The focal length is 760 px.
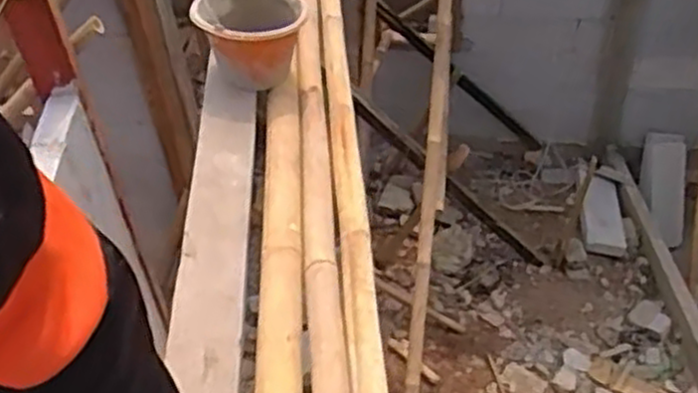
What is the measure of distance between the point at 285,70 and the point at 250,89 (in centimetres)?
9.1

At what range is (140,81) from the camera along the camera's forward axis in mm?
2775

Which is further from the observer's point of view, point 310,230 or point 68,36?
point 68,36

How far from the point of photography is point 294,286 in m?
1.346

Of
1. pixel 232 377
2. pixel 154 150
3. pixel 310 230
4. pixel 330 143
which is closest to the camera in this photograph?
pixel 232 377

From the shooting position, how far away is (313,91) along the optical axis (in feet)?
5.814

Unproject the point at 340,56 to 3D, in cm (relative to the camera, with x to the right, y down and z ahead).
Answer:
(-2.2, -37.3, 203.4)

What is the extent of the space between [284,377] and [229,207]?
38.1 cm

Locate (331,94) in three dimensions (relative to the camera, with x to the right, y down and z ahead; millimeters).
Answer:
(-39, -228, 1702)

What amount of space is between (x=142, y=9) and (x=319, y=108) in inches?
49.19

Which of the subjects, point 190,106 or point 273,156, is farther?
point 190,106

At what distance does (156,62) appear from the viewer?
2.746m

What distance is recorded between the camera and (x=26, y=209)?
0.338 m

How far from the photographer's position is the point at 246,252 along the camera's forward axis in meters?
1.384

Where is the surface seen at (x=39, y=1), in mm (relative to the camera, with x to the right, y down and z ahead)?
(-647, -408, 1636)

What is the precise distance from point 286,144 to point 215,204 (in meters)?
0.222

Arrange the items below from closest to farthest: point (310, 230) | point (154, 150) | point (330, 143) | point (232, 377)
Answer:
point (232, 377), point (310, 230), point (330, 143), point (154, 150)

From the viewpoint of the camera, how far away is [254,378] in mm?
1210

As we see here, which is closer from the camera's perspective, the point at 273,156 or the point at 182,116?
the point at 273,156

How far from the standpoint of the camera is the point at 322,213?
1.477m

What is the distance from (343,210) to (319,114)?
314 millimetres

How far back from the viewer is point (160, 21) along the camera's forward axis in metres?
2.718

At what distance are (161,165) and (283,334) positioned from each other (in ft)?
5.435
